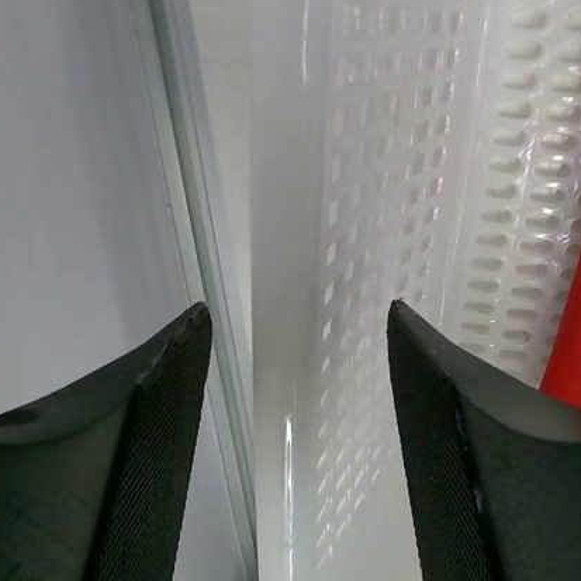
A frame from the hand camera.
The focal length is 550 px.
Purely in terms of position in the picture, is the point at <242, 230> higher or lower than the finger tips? The point at <242, 230> is higher in the picture.
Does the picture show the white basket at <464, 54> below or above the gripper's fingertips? The white basket at <464, 54> appears above the gripper's fingertips in the picture.
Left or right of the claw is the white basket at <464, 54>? Right, as far as I can tell.
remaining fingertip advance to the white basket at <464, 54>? 3 in more.
